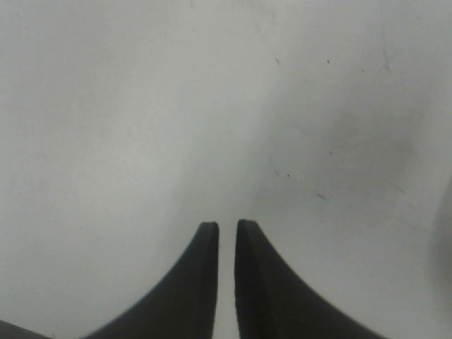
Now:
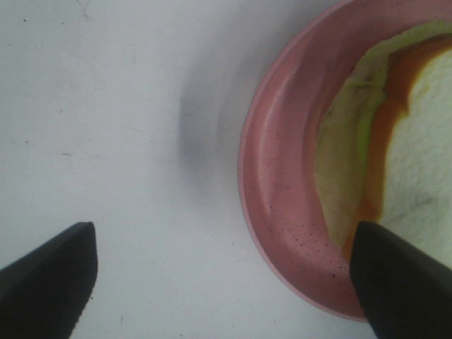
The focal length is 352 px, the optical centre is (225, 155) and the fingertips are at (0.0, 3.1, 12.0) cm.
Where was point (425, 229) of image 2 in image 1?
out of view
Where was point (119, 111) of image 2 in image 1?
[386, 167]
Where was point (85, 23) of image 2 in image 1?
[385, 75]
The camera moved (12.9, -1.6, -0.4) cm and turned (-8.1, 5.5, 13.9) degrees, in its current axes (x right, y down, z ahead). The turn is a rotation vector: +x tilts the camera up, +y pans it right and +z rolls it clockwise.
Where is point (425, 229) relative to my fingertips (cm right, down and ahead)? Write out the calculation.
Match in image 1: out of view, so can't triangulate
Estimated depth ≈ 19.0 cm
Right of the camera = (x − centre x) × depth ÷ focal length = (425 − 225) × 19.0 ÷ 352 = 10.8 cm
Down from the camera = (y − centre y) × depth ÷ focal length = (229 − 155) × 19.0 ÷ 352 = 4.0 cm
From the fingertips = (right, down, depth) − fingertips = (10.8, 4.0, 19.0) − (0.0, 3.1, 12.0) = (10.8, 0.9, 7.0) cm
If I closed now, would that point be between the fingertips? no
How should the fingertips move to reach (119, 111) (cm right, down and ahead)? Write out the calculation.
Match in image 1: (386, 167)
Lens distortion: small
With the camera's turn undone = (386, 167) rotated by (8.1, -5.5, -13.9) degrees = (341, 84)
Shift in x = 341 − 119 = 222 px
Pixels from centre = 341 − 225 = 116 px
Depth = (focal length × move right − pixels from centre × move ahead) ÷ shift = (352 × 12.9 − 116 × (-0.4)) ÷ 222 = (4540.8 − (-46.4)) ÷ 222 = 4587.2 ÷ 222 = 20.7 cm
Right of the camera = (x − centre x) × depth ÷ focal length = (119 − 225) × 20.7 ÷ 352 = -6.2 cm
Down from the camera = (y − centre y) × depth ÷ focal length = (111 − 155) × 20.7 ÷ 352 = -2.6 cm
From the fingertips = (right, down, depth) − fingertips = (-6.2, -2.6, 20.7) − (0.0, 3.1, 12.0) = (-6.2, -5.7, 8.7) cm
If I closed now, would that point be between the fingertips? no
